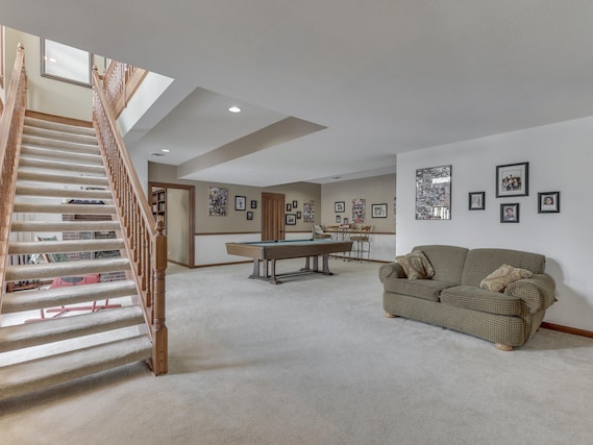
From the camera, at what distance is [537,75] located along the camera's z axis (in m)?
2.34

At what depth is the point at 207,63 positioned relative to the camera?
2235 mm

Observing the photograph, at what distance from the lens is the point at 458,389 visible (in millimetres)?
2143

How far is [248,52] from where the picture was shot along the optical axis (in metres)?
2.09

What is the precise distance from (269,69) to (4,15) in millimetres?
1506

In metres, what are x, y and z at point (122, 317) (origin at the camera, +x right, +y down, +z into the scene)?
(-1.39, 0.76, 2.53)

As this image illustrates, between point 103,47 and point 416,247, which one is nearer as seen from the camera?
point 103,47

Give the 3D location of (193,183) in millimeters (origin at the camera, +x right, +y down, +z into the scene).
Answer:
(-2568, -961, 7845)

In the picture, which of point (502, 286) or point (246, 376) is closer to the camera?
point (246, 376)

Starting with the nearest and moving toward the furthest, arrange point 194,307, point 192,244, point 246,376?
point 246,376 → point 194,307 → point 192,244

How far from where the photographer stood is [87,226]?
309cm

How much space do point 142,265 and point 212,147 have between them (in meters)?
3.55

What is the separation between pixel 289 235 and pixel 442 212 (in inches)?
241

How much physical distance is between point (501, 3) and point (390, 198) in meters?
7.23

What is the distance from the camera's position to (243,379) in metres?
2.25

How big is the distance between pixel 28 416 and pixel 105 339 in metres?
1.15

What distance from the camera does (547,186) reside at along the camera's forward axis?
3.49 m

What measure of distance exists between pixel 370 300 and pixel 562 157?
2807 millimetres

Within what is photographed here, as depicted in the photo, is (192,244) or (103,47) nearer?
(103,47)

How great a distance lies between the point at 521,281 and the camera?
290 centimetres

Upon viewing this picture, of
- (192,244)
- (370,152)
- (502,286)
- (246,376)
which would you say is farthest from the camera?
(192,244)

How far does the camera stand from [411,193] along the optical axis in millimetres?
4792

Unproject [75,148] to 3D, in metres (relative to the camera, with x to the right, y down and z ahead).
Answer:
(-3.00, -1.01, 4.29)
